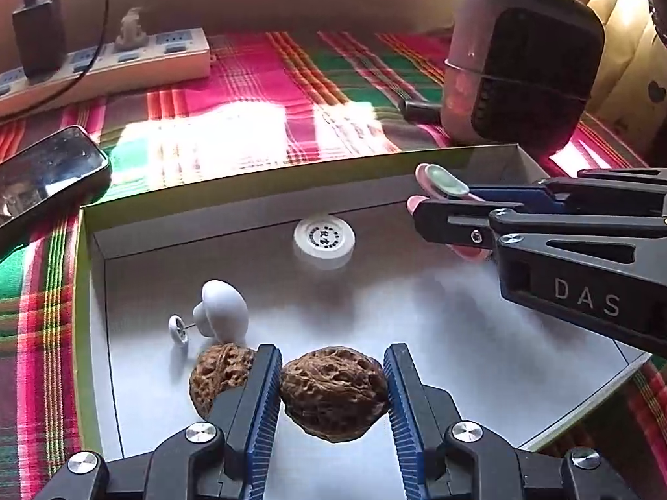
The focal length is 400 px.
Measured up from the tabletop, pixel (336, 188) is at 2 cm.
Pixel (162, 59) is 2 cm above the tabletop.
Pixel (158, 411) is 0 cm above the tabletop.
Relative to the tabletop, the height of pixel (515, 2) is 12 cm.
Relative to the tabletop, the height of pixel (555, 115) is 5 cm.
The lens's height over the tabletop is 14 cm.
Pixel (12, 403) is 0 cm above the tabletop.
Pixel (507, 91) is 6 cm above the tabletop.
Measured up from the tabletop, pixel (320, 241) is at 2 cm.
